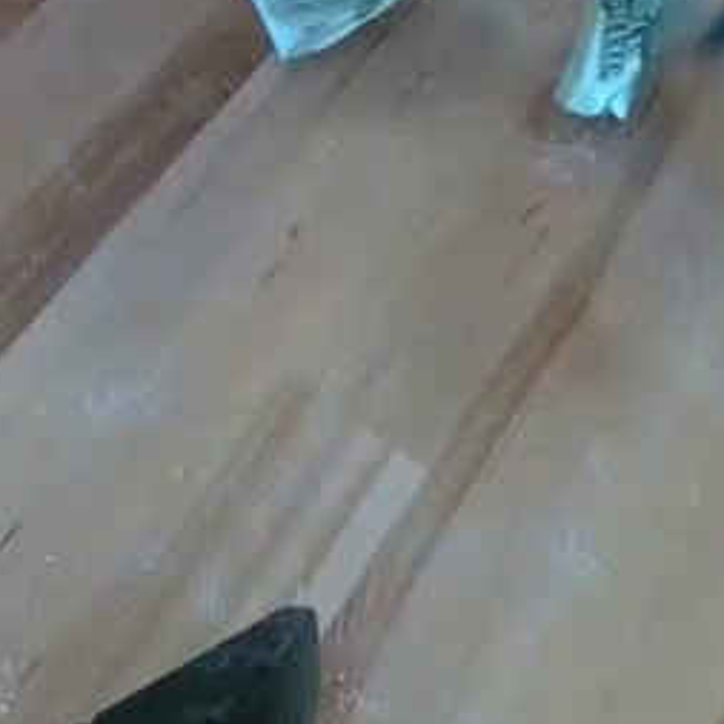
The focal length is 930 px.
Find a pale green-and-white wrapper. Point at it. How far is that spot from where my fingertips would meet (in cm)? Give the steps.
Where the fingertips would meet: pixel (573, 666), depth ≈ 11.0 cm
Pale green-and-white wrapper: pixel (590, 93), depth ≈ 24.4 cm
Ahead = object depth - fingertip depth = 24.4 - 11.0 = 13.4 cm
Right of the fingertips ≈ 1.7 cm
Down from the fingertips ≈ -12.8 cm
Total distance = √(ahead² + right² + down²) = √(13.4² + 1.7² + (-12.8)²) = 18.6 cm
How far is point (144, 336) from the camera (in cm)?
20.2
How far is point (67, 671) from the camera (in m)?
0.18
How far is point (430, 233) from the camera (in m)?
0.23
